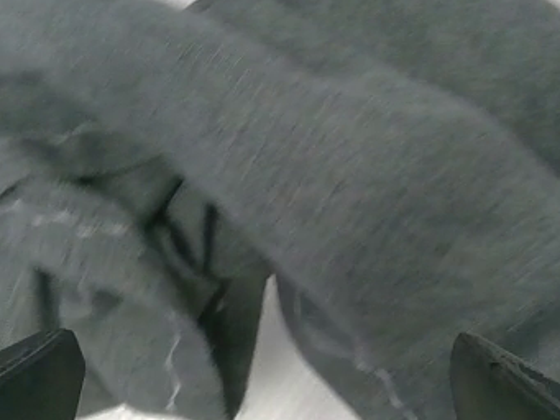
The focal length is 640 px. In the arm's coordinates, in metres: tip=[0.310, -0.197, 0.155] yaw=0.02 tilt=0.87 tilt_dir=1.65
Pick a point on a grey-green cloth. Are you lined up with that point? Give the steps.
Grey-green cloth: at (376, 125)
Where the gripper would land if lowered straight down: (293, 309)
Error right in the picture ≈ 0.030 m
Error up in the picture ≈ 0.062 m
Picture right, in the arm's axes = (cos(yaw), sin(yaw)) = (cos(0.02), sin(0.02)) = (1.000, 0.020)
Picture up, in the arm's axes = (-sin(yaw), cos(yaw)) = (-0.020, 1.000)
Move = error right × picture right + error up × picture up = 0.030 × (1.000, 0.020) + 0.062 × (-0.020, 1.000) = (0.029, 0.063) m
New position = tip + move = (0.310, -0.197) + (0.029, 0.063) = (0.339, -0.134) m
Distance to move = √(0.029² + 0.063²) = 0.069 m
Lined up (within 0.02 m)? 0.069 ≥ 0.02, so no
